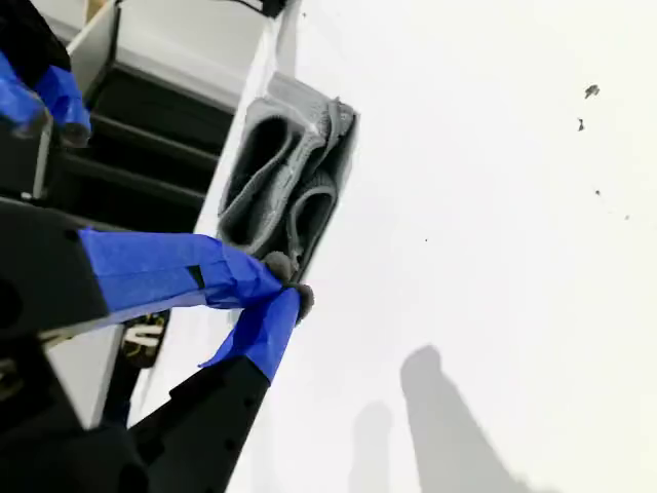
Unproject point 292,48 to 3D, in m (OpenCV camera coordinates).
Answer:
(-0.038, -0.188, 0.445)

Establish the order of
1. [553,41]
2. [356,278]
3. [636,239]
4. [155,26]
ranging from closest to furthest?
[636,239] < [553,41] < [356,278] < [155,26]

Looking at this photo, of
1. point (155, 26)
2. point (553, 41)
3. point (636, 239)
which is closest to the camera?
point (636, 239)

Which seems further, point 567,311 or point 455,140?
point 455,140

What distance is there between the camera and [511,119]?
139mm

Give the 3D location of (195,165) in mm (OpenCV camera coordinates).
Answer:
(-696, -409, 2374)

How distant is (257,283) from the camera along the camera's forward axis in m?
0.116

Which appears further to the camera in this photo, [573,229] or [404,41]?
[404,41]

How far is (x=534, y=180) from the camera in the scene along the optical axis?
124 mm

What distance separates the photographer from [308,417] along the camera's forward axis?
20.4cm

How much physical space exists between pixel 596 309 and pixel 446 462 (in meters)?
0.057

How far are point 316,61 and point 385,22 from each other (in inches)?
4.40

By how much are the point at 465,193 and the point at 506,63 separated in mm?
43

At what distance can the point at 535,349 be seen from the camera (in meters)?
0.109

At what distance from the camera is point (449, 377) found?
0.132 m

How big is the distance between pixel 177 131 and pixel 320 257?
7.421 ft

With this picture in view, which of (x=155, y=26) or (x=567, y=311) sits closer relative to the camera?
(x=567, y=311)

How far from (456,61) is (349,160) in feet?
0.266

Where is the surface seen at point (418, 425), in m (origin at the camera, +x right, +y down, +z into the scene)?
(0.026, 0.053, 0.138)

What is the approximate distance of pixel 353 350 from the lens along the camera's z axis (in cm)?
18.4

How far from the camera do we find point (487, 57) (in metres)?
0.159

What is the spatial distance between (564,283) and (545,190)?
26 millimetres

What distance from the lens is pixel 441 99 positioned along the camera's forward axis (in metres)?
0.177
